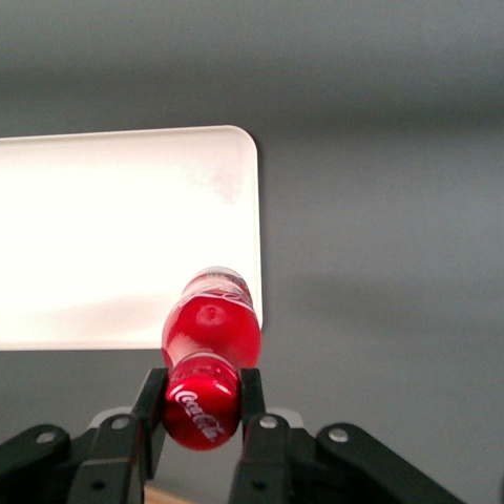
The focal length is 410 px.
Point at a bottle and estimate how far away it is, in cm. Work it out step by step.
Position in the image: (211, 340)
Endpoints: (164, 358), (257, 358)
Size in pixels = 257 − 164 = 93 px
Physical size ≈ 4.2 cm
Depth = focal length × physical size / size in pixels = 410 × 4.2 / 93 = 18.5 cm
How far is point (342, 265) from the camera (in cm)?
48.8
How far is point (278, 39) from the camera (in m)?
0.464
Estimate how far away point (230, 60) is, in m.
0.470
